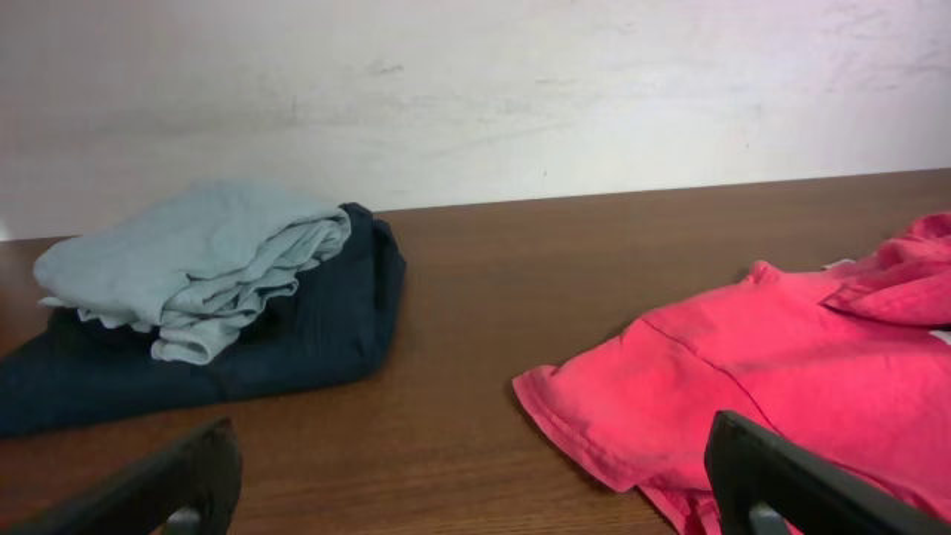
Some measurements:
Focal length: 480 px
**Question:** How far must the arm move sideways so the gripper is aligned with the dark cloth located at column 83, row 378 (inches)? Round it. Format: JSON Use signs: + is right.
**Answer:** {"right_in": -10}

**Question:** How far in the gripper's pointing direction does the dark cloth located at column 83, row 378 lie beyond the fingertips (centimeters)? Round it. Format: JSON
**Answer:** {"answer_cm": 18}

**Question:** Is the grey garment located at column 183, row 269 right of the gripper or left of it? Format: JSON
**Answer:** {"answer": "left"}

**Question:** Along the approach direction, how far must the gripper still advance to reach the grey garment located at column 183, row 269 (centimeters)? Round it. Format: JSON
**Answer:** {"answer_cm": 22}

